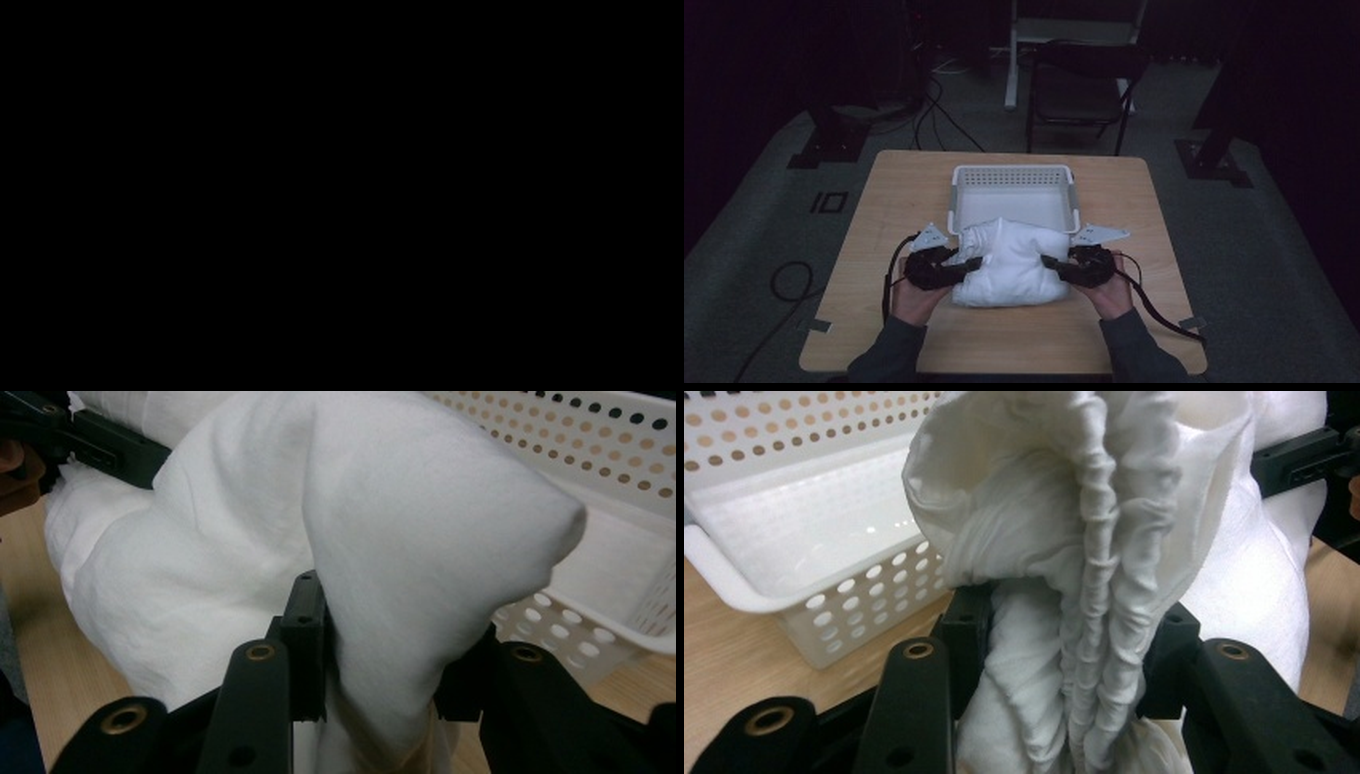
Q: How long would a straight line from the white perforated basket near <589, 583> to the wooden bench near <64, 670> be (cm)? Format: JSON
A: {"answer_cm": 40.6}
Q: From the camera, how far is pixel <417, 626> (cm)? Format: JSON
A: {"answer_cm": 6.7}
Q: Please tell me whether pixel <120, 627> or pixel <30, 601> is farther from the camera. Format: JSON
A: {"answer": "pixel <30, 601>"}
Q: camera to the white perforated basket near <589, 583> distance pls
[cm] Format: JSON
A: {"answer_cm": 25.6}
Q: Determine the distance from pixel <417, 626> to pixel <431, 693>. [cm] Format: JSON
A: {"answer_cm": 1.9}
Q: I want to know how far pixel <611, 460> is from pixel <30, 601>. [cm] Format: JSON
A: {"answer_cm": 52.4}
